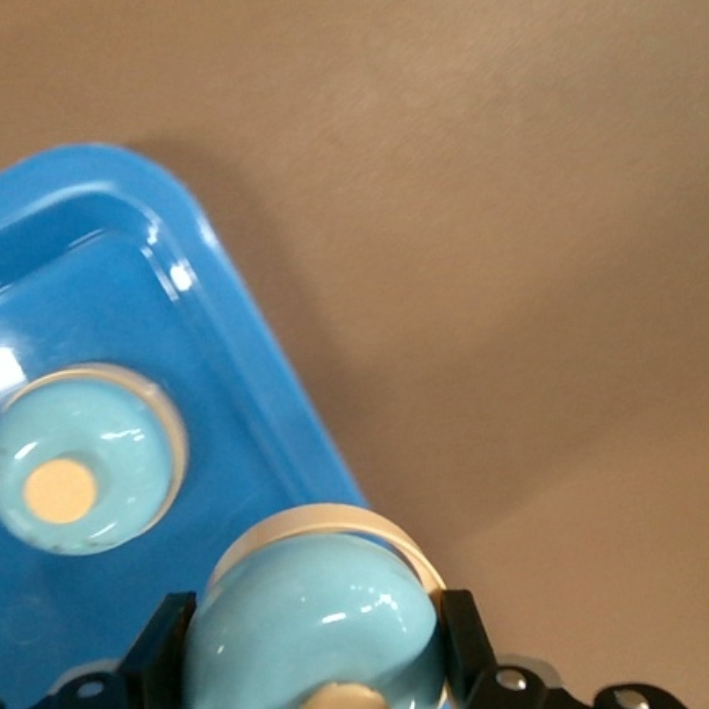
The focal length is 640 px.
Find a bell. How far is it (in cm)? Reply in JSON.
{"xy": [316, 649], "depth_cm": 12.2}
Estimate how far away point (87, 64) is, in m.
0.208
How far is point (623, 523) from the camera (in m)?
0.263
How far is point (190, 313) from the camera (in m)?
0.223
